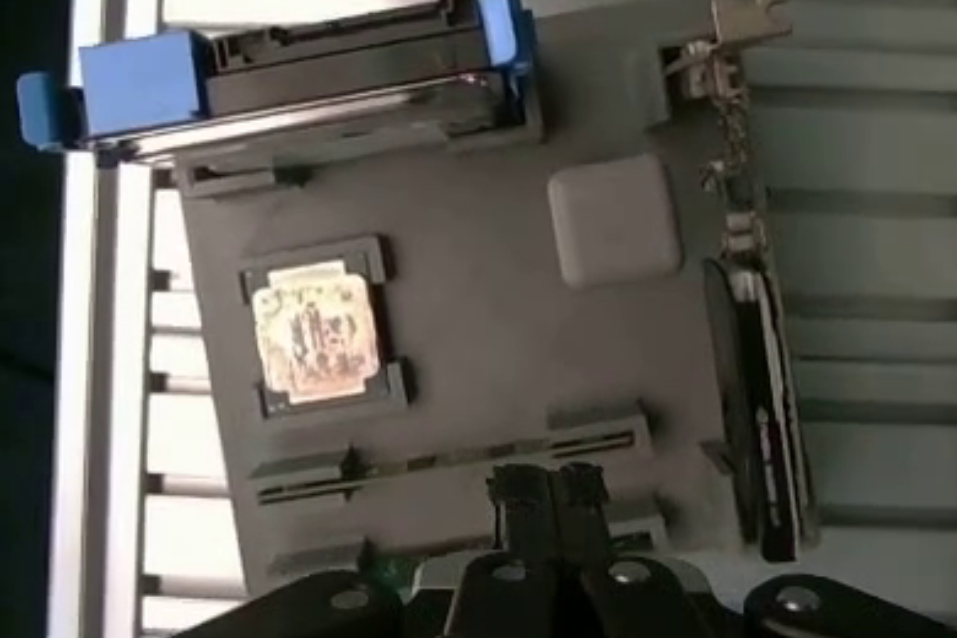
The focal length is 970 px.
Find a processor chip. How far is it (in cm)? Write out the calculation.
Location: (315, 317)
Edge pixels: (306, 268), (325, 399)
Size in pixels = √((325 - 306)² + (399 - 268)²) = 132 px
Physical size ≈ 4.8 cm
Depth = focal length · physical size / size in pixels = 970 · 4.8 / 132 = 35.3 cm
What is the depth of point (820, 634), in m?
0.09
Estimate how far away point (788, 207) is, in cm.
36.8
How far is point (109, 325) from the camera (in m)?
0.38
